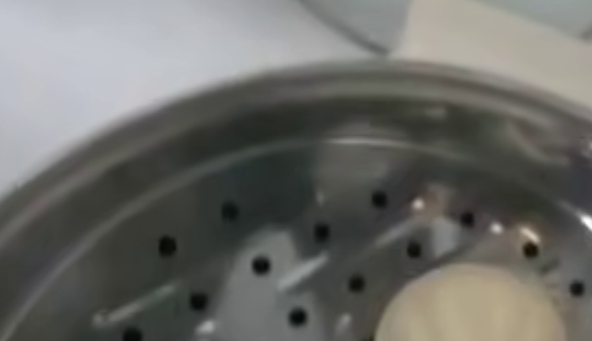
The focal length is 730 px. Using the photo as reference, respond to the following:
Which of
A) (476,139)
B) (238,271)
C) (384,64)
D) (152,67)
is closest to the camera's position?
(384,64)

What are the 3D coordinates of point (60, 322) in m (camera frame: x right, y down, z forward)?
(-0.076, 0.051, 0.260)

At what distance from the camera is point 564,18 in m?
0.44

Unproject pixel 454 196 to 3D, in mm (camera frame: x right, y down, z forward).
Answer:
(61, 10, 275)

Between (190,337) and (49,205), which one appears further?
(190,337)

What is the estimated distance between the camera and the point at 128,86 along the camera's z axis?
1.422 feet

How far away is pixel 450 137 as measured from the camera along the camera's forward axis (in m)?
0.24

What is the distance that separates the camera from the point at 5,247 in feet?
0.71

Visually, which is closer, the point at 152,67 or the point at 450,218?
the point at 450,218

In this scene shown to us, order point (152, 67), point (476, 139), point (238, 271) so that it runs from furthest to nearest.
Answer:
point (152, 67) → point (238, 271) → point (476, 139)

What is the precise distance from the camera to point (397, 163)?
27.4 centimetres

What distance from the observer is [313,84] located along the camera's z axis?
211mm

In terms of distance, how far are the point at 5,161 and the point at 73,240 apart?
191mm

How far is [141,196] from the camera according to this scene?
0.25 metres

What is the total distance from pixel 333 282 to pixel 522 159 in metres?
0.08

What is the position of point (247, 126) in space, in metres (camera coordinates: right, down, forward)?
(-0.013, -0.013, 0.230)

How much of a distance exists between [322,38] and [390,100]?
22.6 centimetres

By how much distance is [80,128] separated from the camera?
0.43 m

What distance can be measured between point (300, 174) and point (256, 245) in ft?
0.10

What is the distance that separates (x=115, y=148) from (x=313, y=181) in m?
0.09

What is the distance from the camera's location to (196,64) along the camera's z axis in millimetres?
436

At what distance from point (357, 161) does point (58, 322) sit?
116 mm

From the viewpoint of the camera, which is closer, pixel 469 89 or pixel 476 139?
pixel 469 89
